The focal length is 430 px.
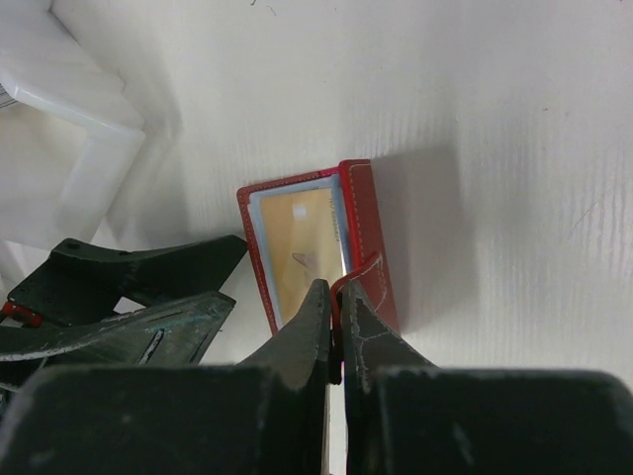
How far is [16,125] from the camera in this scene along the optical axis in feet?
1.123

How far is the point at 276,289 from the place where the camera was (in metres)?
0.263

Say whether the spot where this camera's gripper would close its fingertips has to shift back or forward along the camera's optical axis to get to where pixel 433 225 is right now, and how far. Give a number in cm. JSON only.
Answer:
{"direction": "forward", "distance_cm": 7.2}

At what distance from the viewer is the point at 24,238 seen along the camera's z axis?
0.302m

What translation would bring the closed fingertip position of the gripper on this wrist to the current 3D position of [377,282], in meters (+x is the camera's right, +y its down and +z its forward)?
(0.024, 0.006, 0.071)

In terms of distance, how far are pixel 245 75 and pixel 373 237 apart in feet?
0.406

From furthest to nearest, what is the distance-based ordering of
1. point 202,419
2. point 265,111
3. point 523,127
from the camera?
point 265,111 > point 523,127 > point 202,419

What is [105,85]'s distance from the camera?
297 mm

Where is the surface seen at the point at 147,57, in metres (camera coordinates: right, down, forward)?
(-0.112, -0.120, 0.291)

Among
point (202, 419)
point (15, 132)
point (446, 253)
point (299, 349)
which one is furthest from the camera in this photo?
point (15, 132)

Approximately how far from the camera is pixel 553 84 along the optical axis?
0.597 ft

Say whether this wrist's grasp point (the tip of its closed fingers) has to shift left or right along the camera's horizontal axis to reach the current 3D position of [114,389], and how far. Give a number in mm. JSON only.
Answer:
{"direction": "left", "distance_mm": 23}

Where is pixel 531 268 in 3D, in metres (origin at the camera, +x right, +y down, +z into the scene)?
(0.105, 0.015, 0.203)

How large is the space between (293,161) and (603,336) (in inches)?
7.32

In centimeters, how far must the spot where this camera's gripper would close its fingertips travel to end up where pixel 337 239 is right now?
7.8

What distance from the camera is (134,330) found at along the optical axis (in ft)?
0.677

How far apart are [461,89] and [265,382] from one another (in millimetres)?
198

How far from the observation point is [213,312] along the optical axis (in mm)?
209

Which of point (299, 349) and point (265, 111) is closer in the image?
point (299, 349)

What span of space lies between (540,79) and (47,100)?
0.257 metres

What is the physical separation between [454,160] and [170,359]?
172 mm

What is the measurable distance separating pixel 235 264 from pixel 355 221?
0.095 meters

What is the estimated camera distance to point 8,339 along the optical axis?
0.200 metres

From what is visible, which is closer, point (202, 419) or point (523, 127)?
point (202, 419)

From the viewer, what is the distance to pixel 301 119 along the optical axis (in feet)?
0.805

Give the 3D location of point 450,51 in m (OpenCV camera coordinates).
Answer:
(0.064, -0.088, 0.199)

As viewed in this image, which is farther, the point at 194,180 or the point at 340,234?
the point at 194,180
